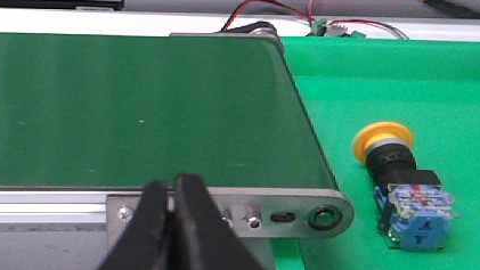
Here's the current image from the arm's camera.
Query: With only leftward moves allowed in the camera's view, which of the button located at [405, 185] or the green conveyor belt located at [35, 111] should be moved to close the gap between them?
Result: The button
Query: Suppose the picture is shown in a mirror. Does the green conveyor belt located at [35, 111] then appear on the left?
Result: No
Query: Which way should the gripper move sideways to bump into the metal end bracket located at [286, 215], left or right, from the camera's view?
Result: Right
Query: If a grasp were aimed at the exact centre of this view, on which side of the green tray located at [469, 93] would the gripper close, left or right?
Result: Left
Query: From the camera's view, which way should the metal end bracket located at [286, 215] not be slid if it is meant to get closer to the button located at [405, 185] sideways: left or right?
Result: Left
